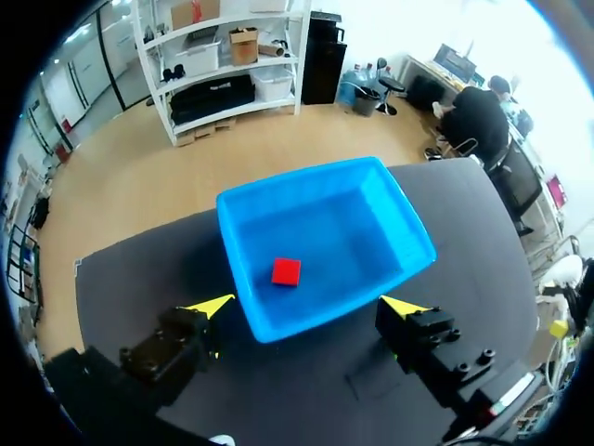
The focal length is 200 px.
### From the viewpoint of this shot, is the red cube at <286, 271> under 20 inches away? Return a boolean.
true

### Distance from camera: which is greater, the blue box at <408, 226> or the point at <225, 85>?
the point at <225, 85>

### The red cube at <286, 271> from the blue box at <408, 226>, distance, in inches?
~6.6 inches

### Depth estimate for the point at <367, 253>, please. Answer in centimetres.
~26.8 centimetres

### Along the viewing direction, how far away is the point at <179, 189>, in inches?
~43.6 inches

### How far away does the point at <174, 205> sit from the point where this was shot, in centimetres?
~105.7 centimetres

